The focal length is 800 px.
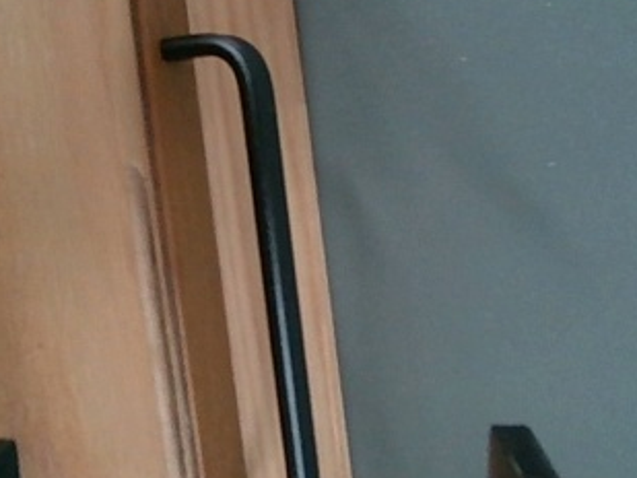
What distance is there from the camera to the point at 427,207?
36.7 centimetres

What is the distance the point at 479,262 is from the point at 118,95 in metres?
0.198

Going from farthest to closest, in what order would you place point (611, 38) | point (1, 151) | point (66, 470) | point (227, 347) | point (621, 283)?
1. point (621, 283)
2. point (611, 38)
3. point (227, 347)
4. point (66, 470)
5. point (1, 151)

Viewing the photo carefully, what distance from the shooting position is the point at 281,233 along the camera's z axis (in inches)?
10.19

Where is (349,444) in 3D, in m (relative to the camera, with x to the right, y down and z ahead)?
(0.015, 0.102, 0.408)

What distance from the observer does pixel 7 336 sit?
0.589ft

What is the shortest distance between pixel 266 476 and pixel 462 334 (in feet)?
0.400

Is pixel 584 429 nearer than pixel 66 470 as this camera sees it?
No

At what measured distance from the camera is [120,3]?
22.7 cm

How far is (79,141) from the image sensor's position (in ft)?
0.680

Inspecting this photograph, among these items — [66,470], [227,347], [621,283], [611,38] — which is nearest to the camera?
[66,470]

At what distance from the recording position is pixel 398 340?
0.387 meters

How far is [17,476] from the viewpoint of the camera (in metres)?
0.145

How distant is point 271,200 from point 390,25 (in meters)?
0.137

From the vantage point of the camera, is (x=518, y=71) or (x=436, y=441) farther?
(x=436, y=441)

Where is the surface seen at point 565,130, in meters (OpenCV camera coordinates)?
(0.105, -0.047, 0.339)

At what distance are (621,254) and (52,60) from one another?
25.1 cm

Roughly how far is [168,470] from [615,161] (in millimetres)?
218

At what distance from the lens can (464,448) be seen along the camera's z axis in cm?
38.8

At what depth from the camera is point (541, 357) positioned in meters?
0.366

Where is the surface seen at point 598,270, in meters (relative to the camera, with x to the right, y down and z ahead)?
(0.121, 0.013, 0.348)

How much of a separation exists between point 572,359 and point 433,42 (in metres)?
0.154

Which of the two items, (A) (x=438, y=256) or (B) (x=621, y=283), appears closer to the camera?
(B) (x=621, y=283)
